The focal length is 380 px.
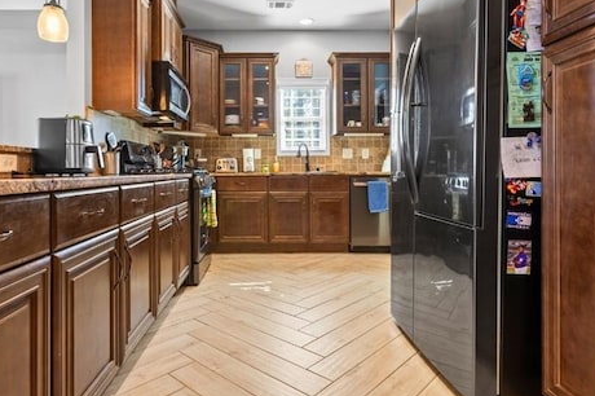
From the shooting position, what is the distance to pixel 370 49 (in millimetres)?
4801

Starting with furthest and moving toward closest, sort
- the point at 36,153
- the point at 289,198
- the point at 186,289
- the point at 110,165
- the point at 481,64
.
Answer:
the point at 289,198 → the point at 186,289 → the point at 110,165 → the point at 36,153 → the point at 481,64

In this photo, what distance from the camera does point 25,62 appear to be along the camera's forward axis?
382 cm

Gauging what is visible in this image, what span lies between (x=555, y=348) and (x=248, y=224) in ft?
10.0

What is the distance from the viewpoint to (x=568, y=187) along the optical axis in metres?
1.34

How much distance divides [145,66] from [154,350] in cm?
192

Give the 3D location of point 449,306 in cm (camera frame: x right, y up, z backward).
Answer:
(62, -44, -168)

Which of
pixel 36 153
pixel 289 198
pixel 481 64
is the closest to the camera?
pixel 481 64

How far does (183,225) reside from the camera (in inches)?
109

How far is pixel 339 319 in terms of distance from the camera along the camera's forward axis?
7.88 ft

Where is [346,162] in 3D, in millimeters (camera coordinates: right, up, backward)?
(584, 451, -4825)

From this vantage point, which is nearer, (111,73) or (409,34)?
(409,34)

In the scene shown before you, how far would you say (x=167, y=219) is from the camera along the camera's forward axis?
7.57ft

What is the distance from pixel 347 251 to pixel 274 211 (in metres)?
0.90

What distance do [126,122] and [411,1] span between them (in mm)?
2263

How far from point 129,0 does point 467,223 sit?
2.42 meters

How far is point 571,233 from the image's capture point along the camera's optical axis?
4.38 ft

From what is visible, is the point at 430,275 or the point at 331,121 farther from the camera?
the point at 331,121

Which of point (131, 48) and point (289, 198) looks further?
point (289, 198)

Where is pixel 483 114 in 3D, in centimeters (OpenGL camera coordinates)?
(68, 31, -147)

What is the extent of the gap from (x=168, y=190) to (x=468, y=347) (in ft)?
5.86

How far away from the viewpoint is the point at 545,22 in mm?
1394

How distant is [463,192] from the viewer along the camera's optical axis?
1.55m
